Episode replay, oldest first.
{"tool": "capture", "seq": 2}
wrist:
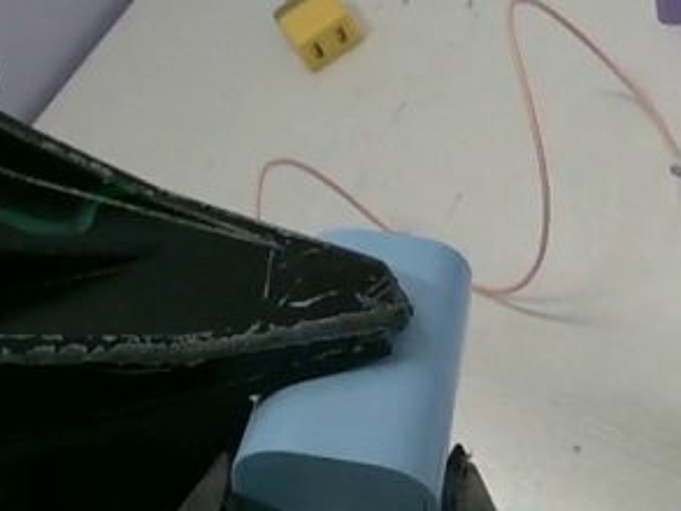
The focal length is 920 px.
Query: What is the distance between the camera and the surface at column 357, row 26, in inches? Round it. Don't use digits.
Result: twenty-five inches
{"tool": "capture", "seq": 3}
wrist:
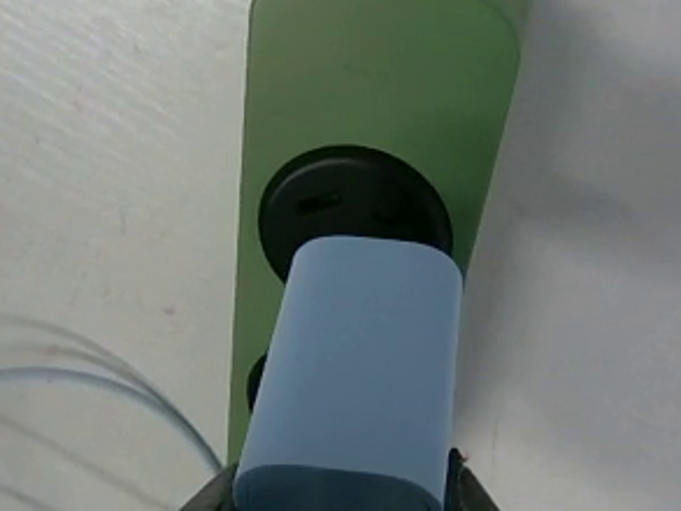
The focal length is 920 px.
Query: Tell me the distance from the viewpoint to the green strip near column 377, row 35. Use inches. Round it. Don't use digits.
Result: six inches
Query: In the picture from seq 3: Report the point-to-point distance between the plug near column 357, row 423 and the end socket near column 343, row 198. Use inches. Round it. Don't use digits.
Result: two inches
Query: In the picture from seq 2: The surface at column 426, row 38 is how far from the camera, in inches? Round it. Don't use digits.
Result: twenty-three inches
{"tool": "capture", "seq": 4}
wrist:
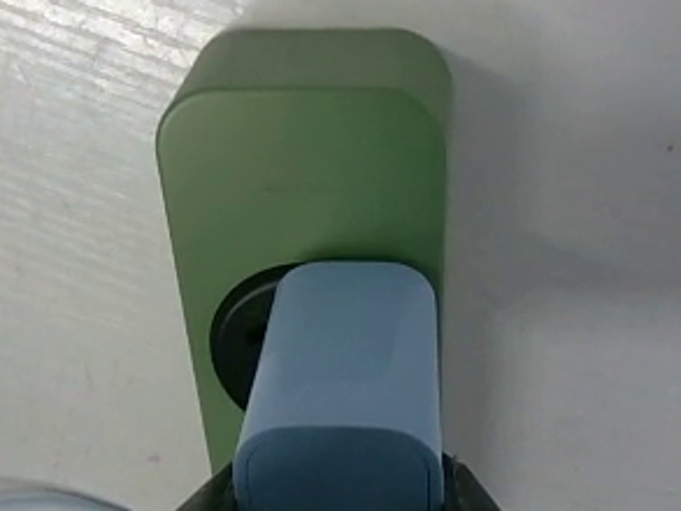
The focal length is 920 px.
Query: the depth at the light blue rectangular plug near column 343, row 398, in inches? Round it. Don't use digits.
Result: five inches
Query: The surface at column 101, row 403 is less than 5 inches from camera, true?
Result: no
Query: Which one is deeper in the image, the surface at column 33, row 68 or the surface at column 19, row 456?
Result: the surface at column 19, row 456
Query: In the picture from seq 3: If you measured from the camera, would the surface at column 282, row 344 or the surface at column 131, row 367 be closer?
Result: the surface at column 282, row 344
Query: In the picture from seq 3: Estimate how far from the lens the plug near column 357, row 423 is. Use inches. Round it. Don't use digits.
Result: five inches
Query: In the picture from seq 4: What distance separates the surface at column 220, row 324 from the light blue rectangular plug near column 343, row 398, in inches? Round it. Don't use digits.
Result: two inches
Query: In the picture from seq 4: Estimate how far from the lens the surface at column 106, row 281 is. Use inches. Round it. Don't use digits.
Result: eight inches
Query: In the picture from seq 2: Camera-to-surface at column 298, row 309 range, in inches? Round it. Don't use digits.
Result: five inches
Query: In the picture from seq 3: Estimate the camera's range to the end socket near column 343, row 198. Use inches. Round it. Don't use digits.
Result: seven inches
